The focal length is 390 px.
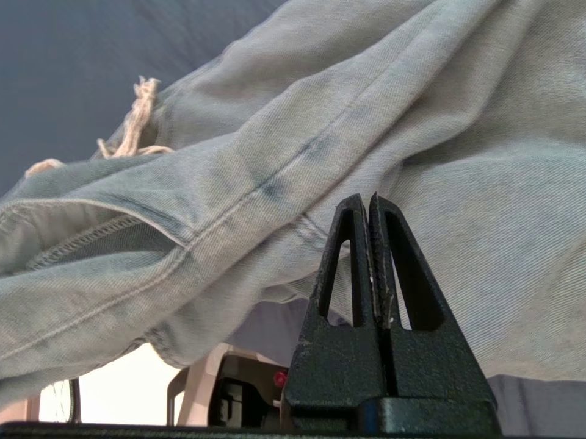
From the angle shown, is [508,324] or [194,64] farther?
[194,64]

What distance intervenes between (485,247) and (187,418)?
2.690 feet

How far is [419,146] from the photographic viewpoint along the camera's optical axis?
0.611 ft

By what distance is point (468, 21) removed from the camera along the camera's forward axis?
0.168 meters

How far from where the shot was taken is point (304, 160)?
0.613 feet

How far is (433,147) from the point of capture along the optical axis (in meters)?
0.200

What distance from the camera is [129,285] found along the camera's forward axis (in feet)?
0.674

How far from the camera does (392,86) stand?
177 millimetres

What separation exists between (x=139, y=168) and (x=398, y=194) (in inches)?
5.52

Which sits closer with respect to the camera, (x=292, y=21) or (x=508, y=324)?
(x=508, y=324)

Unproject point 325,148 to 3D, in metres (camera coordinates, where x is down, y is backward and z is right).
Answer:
(-0.034, -0.185, 0.016)

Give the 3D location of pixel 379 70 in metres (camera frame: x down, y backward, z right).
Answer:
(-0.071, -0.184, 0.042)

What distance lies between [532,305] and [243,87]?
8.12 inches

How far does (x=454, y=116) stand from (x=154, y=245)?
16.8cm

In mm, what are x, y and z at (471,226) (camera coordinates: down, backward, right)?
(3, -180, 86)

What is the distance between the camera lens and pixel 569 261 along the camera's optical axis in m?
0.159

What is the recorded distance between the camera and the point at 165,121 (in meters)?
0.287

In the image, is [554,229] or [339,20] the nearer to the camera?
[554,229]

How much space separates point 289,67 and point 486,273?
0.529 ft

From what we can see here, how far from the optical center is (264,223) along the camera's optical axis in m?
0.192

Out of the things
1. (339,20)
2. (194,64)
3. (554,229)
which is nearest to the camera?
(554,229)

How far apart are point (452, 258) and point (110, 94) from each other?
1.193 ft

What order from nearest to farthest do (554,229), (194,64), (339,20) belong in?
(554,229), (339,20), (194,64)
